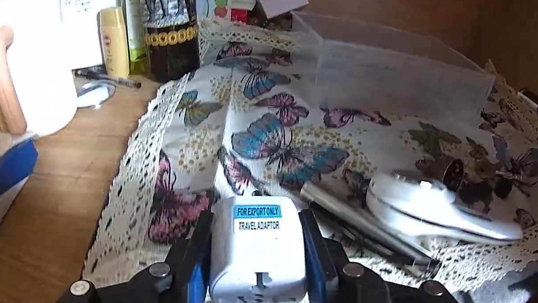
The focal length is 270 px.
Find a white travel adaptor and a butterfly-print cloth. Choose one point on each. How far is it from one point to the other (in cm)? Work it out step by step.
White travel adaptor: at (258, 266), depth ≈ 7.7 cm
Butterfly-print cloth: at (243, 125), depth ≈ 23.9 cm
Difference across the image ≈ 5.7 cm
Depth difference = 23.9 − 7.7 = 16.2 cm
Straight-line distance = √(difference across the image² + depth difference²) = √(5.7² + 16.2²) = 17.2 cm
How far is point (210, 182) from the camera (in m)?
0.17
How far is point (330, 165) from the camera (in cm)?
21.0
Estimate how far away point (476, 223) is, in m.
0.14
